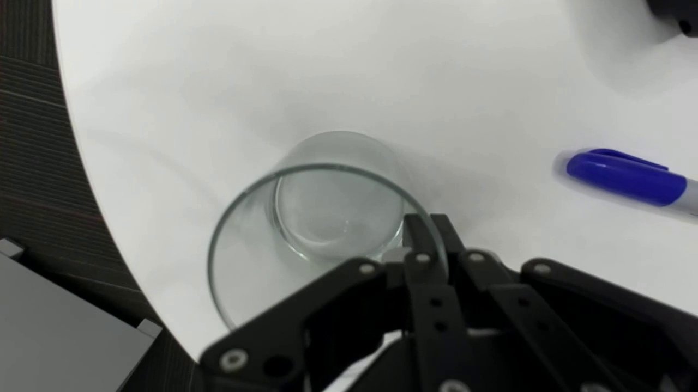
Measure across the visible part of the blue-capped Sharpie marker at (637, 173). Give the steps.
Actual size: about 2.0 cm
Opposite edges: (629, 198), (642, 159)
Size in the image = sqrt((642 - 629)^2 + (198 - 159)^2) = 41 px
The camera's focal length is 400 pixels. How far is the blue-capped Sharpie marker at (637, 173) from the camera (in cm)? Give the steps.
Depth = focal length * actual size / size in the image = 400 * 2.0 / 41 = 19.5 cm
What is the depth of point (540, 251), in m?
0.225
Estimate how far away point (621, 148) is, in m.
0.207
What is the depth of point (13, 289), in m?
0.876
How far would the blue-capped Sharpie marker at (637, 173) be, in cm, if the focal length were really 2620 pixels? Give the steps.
Depth = focal length * actual size / size in the image = 2620 * 2.0 / 41 = 127.8 cm
